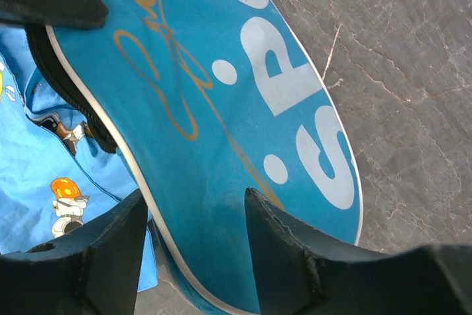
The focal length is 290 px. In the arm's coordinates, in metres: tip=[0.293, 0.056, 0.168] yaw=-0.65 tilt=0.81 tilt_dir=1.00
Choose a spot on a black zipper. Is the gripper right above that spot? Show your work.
Black zipper: pixel (48, 64)
Spot straight below the gripper: (209, 164)
Gap right in the image ≈ -0.063 m
Gap up in the image ≈ 0.060 m
Image right, in the arm's axes = (cos(yaw), sin(yaw)) = (cos(-0.65), sin(-0.65)) = (0.796, -0.605)
Image up, in the arm's axes = (-sin(yaw), cos(yaw)) = (0.605, 0.796)
Move = gap right × image right + gap up × image up = -0.063 × (0.796, -0.605) + 0.060 × (0.605, 0.796) = (-0.014, 0.086) m
Goal = tip + move = (0.293, 0.056) + (-0.014, 0.086) = (0.279, 0.142) m
Length of the move = √((-0.014)² + 0.086²) = 0.087 m
Lined up (within 0.02 m)? 0.087 ≥ 0.02, so no
